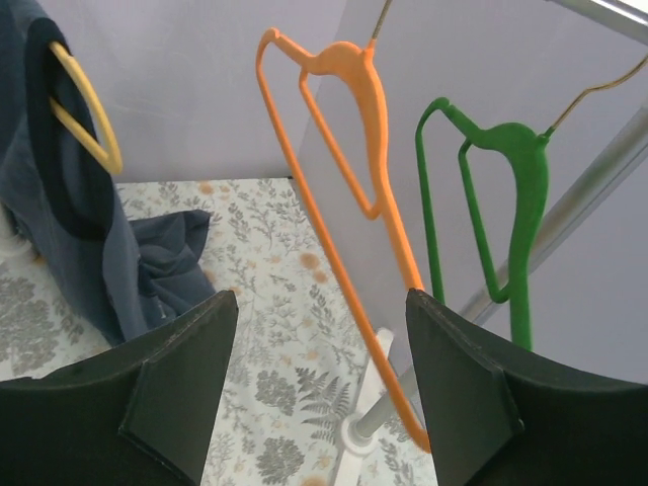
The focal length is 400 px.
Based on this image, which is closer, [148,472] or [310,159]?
[148,472]

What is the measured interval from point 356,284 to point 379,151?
0.539 m

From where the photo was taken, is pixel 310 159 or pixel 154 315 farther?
pixel 310 159

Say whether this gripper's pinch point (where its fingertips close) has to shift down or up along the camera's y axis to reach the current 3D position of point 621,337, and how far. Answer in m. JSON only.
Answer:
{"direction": "down", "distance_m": 0.068}

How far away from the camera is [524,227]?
0.228m

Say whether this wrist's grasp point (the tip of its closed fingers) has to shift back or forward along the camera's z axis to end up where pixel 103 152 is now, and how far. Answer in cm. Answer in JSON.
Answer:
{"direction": "forward", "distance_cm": 12.4}

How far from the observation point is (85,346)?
0.534m

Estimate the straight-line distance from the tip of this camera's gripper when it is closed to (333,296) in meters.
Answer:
0.580

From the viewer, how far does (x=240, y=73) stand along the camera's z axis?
27.86 inches

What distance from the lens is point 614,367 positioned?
0.386 metres

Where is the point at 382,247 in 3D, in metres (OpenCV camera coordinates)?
(0.099, 0.000, 0.684)

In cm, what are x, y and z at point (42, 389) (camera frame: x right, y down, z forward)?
(-3.5, 1.8, 4.9)

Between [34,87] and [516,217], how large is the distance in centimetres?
33.6

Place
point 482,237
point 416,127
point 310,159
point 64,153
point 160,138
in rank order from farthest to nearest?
point 310,159 > point 160,138 > point 416,127 > point 64,153 > point 482,237

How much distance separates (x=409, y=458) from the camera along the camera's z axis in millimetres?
573

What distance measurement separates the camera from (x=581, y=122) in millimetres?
391

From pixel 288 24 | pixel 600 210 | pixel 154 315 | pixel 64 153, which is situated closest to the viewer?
pixel 64 153

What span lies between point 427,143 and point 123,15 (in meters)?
0.479

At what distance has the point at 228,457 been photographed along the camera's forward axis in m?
0.502

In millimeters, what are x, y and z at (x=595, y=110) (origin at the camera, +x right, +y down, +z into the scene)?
(262, -132, 380)

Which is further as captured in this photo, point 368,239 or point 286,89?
point 286,89

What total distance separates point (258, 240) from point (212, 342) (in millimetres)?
646

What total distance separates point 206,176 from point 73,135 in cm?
54.0

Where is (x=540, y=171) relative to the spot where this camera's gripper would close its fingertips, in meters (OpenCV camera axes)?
(0.128, -0.063, 0.082)

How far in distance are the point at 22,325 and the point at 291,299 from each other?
38.4 cm

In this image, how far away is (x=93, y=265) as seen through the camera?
435mm

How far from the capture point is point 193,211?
69.1cm
